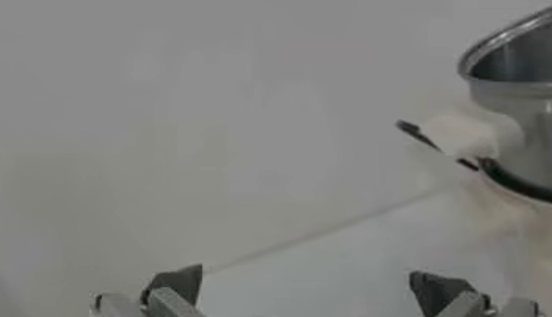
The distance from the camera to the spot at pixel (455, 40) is 63.3 centimeters.
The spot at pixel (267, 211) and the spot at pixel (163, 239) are 13.9 centimeters apart.
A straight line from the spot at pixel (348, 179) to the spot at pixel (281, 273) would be 14.9 centimeters long.
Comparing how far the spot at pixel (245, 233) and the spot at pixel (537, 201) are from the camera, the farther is the spot at pixel (245, 233).
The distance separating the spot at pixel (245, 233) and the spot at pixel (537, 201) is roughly 42.7 centimeters.
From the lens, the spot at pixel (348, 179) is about 66.8 centimeters away.
